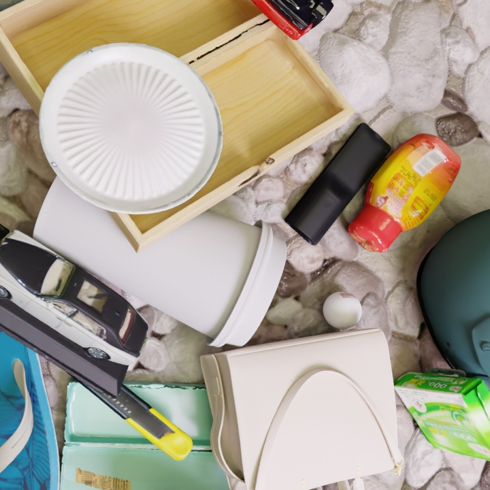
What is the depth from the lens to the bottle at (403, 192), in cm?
67.3
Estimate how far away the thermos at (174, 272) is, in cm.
60.5
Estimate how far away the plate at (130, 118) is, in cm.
53.2
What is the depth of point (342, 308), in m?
0.653
